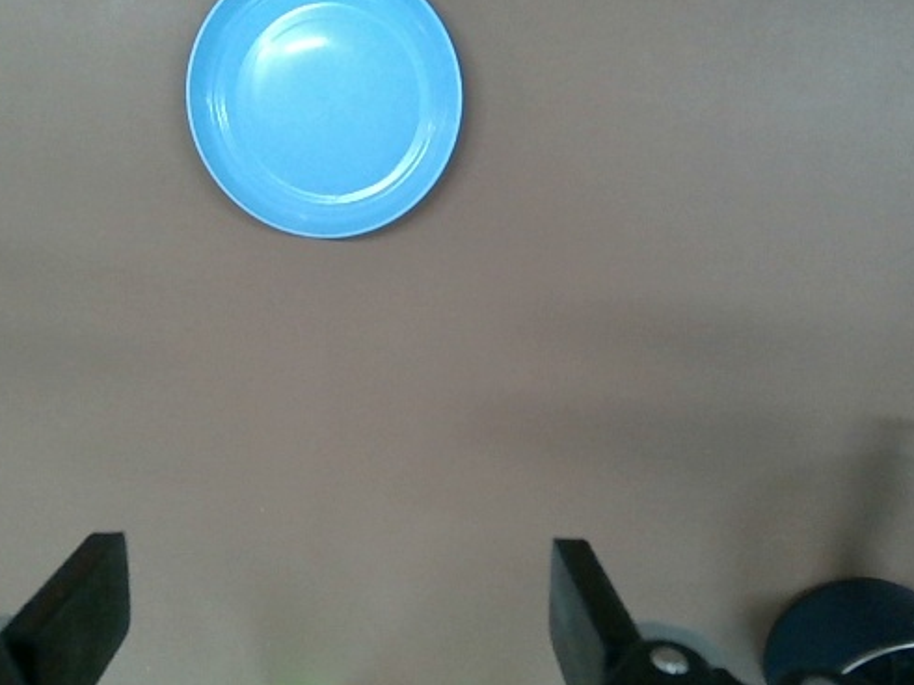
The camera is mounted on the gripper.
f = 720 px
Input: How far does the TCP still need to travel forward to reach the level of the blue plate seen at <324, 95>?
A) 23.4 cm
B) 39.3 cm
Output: B
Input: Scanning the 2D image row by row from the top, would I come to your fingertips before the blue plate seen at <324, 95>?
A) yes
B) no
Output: B
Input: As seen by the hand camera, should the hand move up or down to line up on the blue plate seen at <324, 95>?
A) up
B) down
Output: A
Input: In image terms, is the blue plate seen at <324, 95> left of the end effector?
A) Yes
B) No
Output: A
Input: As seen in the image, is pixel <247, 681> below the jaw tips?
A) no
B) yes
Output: B
